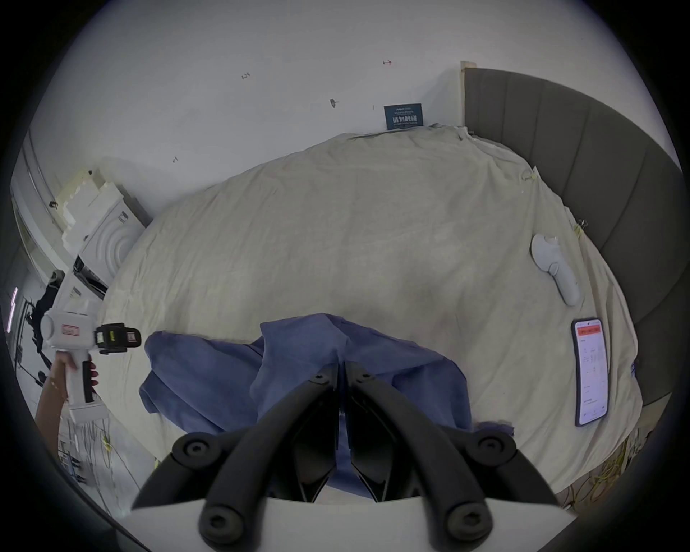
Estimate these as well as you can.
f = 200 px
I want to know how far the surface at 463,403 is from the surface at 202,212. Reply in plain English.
The segment joining the surface at 463,403 and the surface at 202,212 has a length of 37.6 inches.
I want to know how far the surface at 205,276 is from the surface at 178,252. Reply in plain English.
The segment joining the surface at 205,276 and the surface at 178,252 has a length of 10.5 inches.
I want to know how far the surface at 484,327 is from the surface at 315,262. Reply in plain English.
The segment joining the surface at 484,327 and the surface at 315,262 has a length of 11.2 inches.
